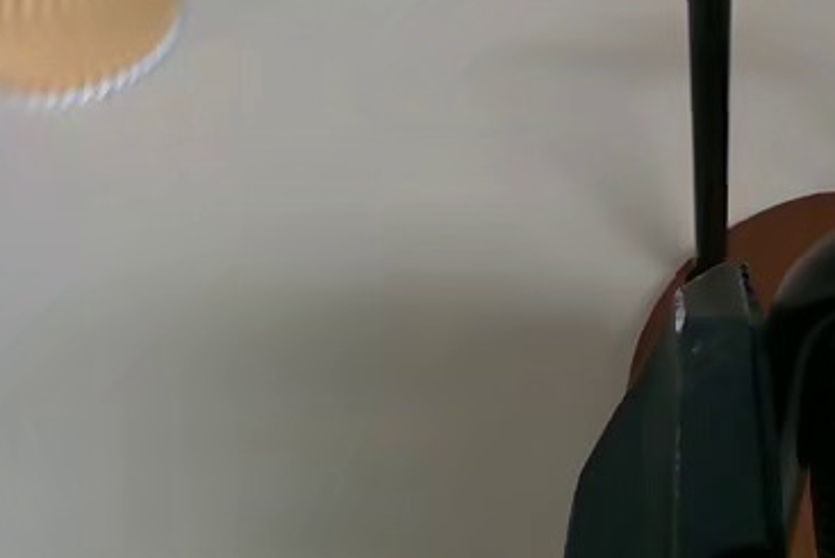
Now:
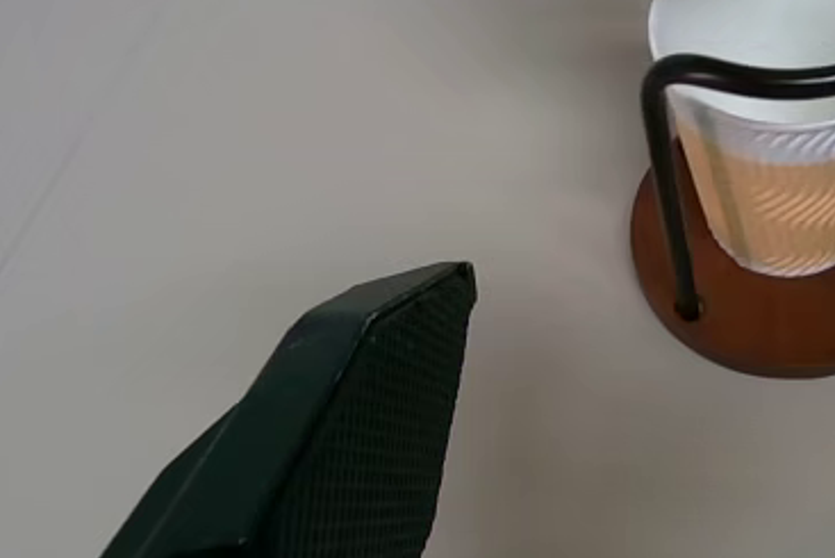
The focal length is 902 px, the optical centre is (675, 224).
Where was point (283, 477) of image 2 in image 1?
on the gripper
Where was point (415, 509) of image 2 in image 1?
on the gripper
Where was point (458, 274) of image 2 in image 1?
on the gripper
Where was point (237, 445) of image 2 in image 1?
on the gripper
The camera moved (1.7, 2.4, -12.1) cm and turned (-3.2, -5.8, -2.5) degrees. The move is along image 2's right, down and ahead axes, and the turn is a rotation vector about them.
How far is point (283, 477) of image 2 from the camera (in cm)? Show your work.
Match in image 1: it moves with the camera, so can't triangulate
Depth: about 6.2 cm
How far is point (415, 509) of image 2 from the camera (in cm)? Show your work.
Match in image 1: it moves with the camera, so can't triangulate
Depth: about 8.3 cm
